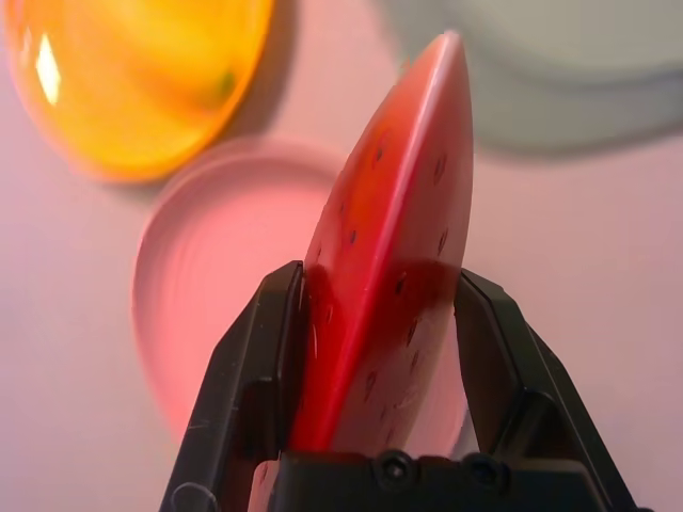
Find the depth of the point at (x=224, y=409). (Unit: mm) 75
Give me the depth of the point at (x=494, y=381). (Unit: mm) 92
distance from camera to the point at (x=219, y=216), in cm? 24.8
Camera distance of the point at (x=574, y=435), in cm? 7.3
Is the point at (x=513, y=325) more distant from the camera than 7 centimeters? Yes.
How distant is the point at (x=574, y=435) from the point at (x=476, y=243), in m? 0.123
